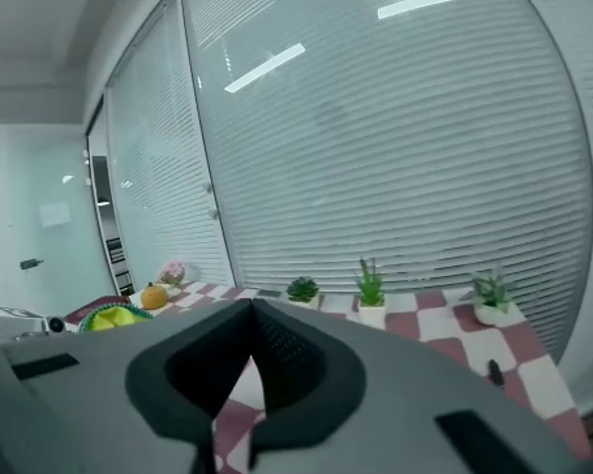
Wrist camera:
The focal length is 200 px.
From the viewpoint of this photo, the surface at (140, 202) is 86.3 cm away.
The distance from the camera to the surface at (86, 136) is 119.6 cm.
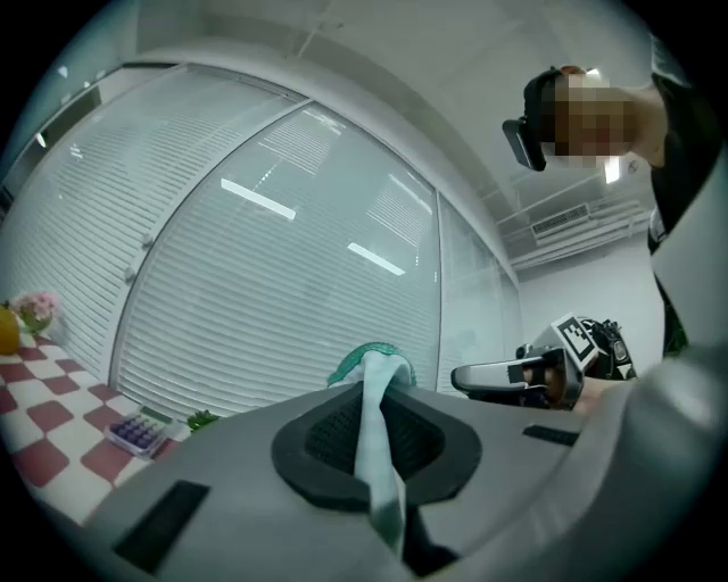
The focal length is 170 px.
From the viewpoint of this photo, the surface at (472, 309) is 101.3 cm away.
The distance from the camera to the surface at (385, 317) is 62.7 cm.
